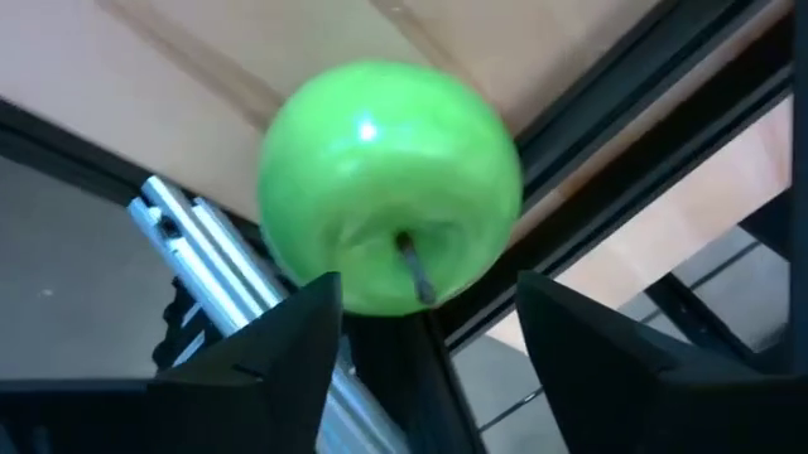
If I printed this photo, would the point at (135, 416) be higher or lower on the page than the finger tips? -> lower
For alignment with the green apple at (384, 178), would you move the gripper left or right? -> left
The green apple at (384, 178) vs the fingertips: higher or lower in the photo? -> higher
